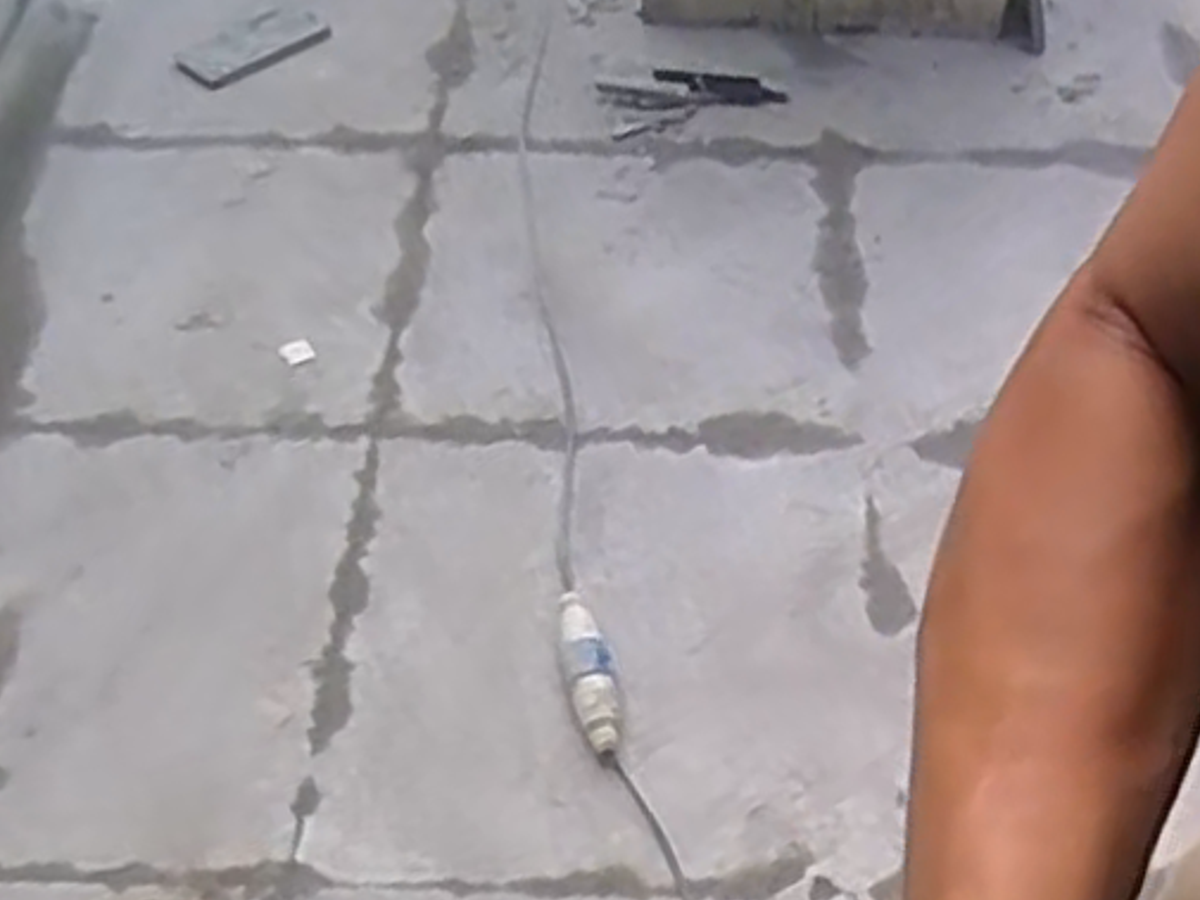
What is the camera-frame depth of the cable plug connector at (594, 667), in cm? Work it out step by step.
Opposite edges: (568, 591), (607, 763)
Actual size across the view: about 18.6 cm
Apparent size = sqrt((607 - 568)^2 + (763 - 591)^2) = 176 px
Focal length: about 1500 px
Distance from the camera = focal length * actual size / apparent size = 1500 * 18.6 / 176 = 158.5 cm
